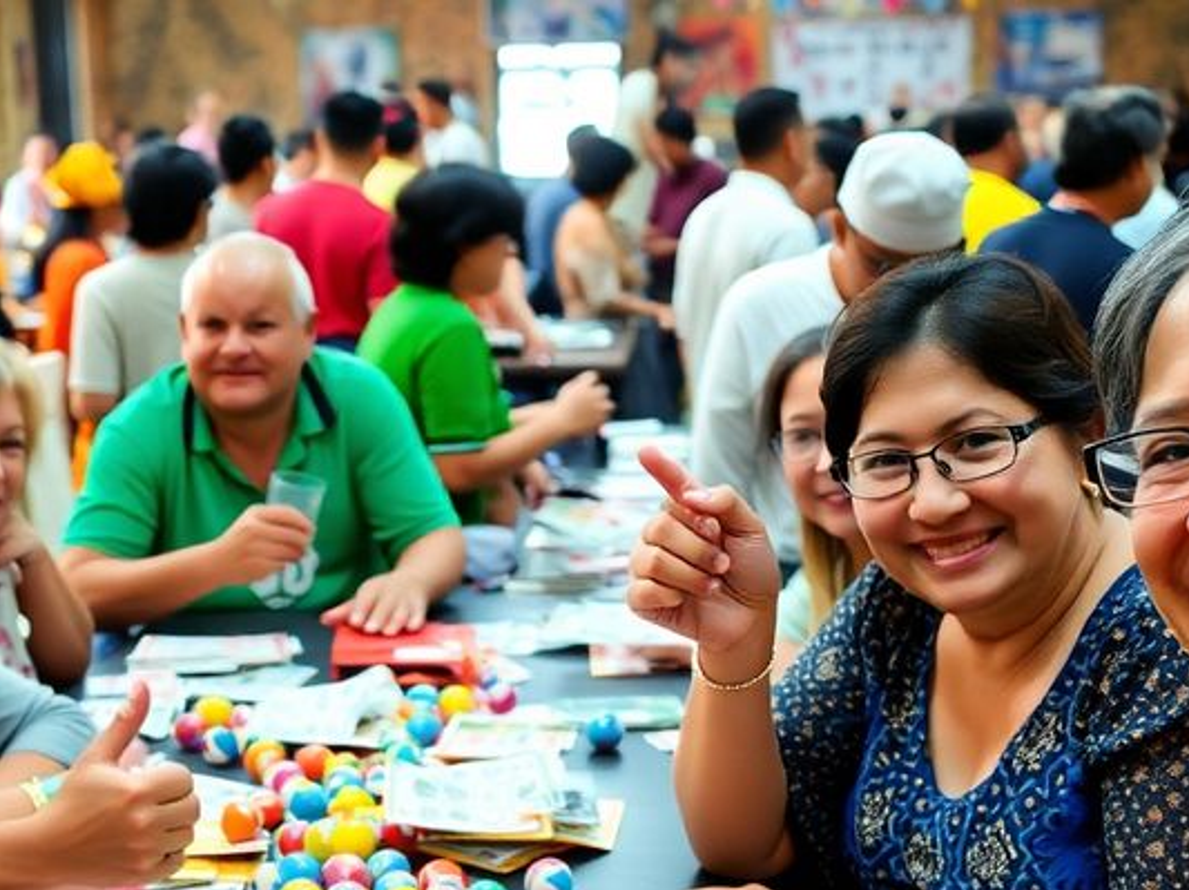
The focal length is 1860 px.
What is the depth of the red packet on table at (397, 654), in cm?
333.4
